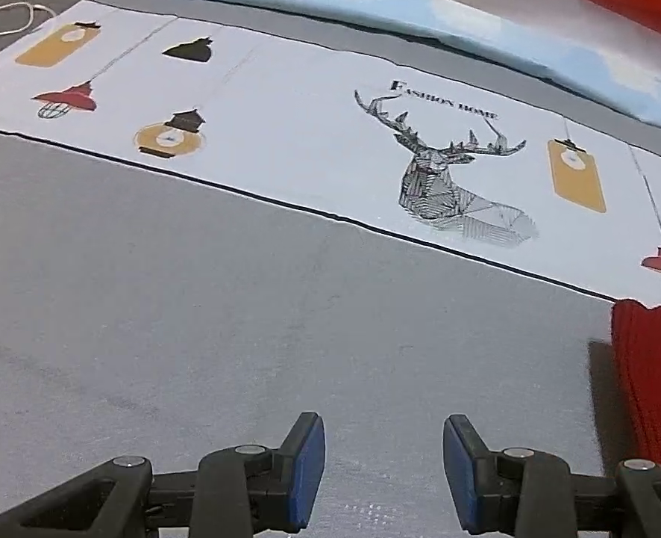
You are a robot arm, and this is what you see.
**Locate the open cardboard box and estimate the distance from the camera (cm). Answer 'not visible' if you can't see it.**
not visible

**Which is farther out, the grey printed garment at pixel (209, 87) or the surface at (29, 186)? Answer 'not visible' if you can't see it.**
not visible

**Distance of the surface at (569, 495) from the lens in cm?**
8.0cm or so.

**At which pixel can you see a grey bed sheet, and how far away, in cm? Answer 'not visible' if you can't see it.**
(105, 315), 33.8cm

